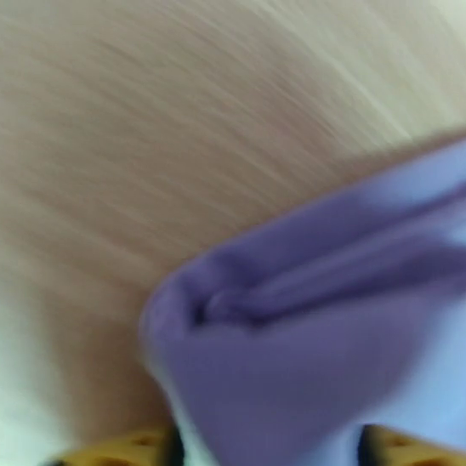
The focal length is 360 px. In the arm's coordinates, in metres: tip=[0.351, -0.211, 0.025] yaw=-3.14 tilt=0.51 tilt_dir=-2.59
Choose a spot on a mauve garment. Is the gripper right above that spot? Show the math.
Mauve garment: at (395, 304)
Going straight down, the gripper lands at: (267, 432)
Offset right in the image ≈ 0.042 m
Offset up in the image ≈ 0.033 m
Image right, in the arm's axes = (cos(yaw), sin(yaw)) = (cos(-3.14), sin(-3.14)) = (-1.000, -0.002)
Image up, in the arm's axes = (-sin(yaw), cos(yaw)) = (0.002, -1.000)
Move = offset right · image right + offset up · image up = 0.042 · (-1.000, -0.002) + 0.033 · (0.002, -1.000) = (-0.042, -0.033) m
Target = tip + move = (0.351, -0.211) + (-0.042, -0.033) = (0.309, -0.244) m
Length of the move = √((-0.042)² + (-0.033)²) = 0.053 m
Lined up (within 0.02 m)? 0.053 ≥ 0.02, so no
